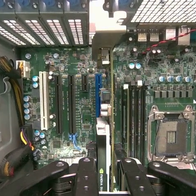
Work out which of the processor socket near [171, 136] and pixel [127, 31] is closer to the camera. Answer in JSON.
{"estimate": "pixel [127, 31]"}
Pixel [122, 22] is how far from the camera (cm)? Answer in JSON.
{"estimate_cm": 16}
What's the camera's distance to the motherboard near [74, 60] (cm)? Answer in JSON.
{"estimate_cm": 24}
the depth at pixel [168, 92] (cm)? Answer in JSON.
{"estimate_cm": 25}
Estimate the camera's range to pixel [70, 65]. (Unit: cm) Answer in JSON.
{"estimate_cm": 24}
